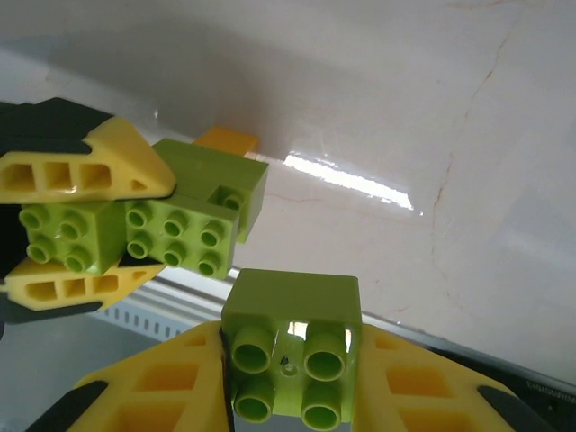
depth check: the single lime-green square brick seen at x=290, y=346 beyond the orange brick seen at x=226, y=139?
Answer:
No
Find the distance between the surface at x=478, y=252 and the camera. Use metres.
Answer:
0.250 metres
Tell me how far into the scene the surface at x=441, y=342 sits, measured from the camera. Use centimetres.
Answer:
30.2 centimetres
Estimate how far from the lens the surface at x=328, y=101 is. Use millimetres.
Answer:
215 millimetres
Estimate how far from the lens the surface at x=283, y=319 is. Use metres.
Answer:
0.080 metres
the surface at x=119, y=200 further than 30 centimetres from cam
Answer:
No
